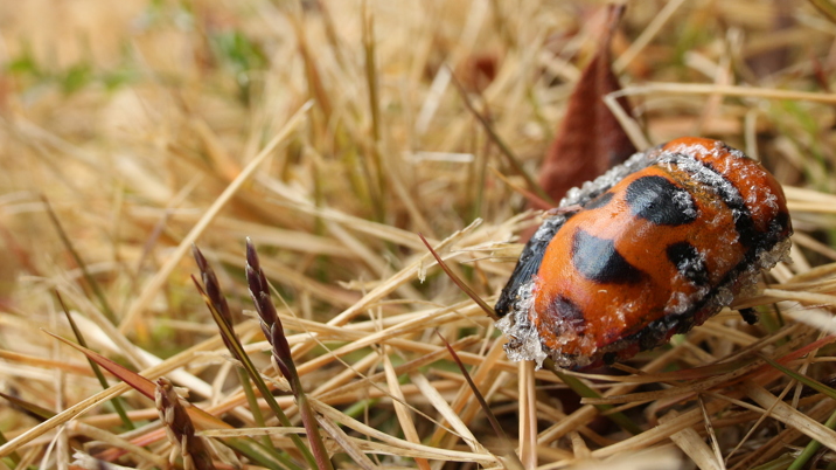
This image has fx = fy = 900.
[request] For this photo, is the orange shell at (643, 254) or the dead leaf at (589, 124) closer to the camera?
[reply] The orange shell.
[request] Length of the straight line joining the dead leaf at (589, 124) and the orange shell at (643, 254)?
[reply] About 36 mm.
[request] What is the true length of the orange shell at (643, 254), not its size in pixels?
[reply] About 26 mm.
